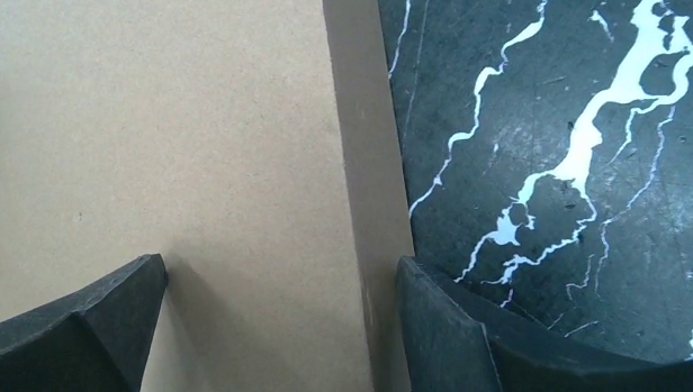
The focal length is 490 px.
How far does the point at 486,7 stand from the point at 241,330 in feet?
0.45

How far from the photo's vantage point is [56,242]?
6.40 inches

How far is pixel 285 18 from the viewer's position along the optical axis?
13.5 cm

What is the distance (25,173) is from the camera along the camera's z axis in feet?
0.56

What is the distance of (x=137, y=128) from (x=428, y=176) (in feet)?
0.34

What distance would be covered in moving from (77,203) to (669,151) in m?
0.19

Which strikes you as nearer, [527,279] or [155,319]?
[155,319]

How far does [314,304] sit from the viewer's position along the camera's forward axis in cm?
12.9

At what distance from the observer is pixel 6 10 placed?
17.8 cm

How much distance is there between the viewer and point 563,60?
168 millimetres

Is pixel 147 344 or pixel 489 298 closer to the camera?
pixel 147 344

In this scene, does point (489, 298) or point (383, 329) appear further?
point (489, 298)

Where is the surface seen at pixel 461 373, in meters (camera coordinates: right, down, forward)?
(0.022, 0.034, 0.094)

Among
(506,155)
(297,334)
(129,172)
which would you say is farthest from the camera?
(506,155)

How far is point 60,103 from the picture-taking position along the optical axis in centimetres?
16.5

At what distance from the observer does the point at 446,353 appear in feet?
0.34

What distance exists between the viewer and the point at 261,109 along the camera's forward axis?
13.7cm

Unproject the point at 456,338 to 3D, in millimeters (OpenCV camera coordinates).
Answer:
(21, 28, 96)

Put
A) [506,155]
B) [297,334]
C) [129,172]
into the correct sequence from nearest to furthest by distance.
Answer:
[297,334] < [129,172] < [506,155]

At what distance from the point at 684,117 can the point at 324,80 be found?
109 millimetres

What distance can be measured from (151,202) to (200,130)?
1.12 inches

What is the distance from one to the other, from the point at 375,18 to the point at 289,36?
0.196 ft

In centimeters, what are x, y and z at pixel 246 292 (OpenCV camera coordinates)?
(-2.8, 2.7, 13.6)
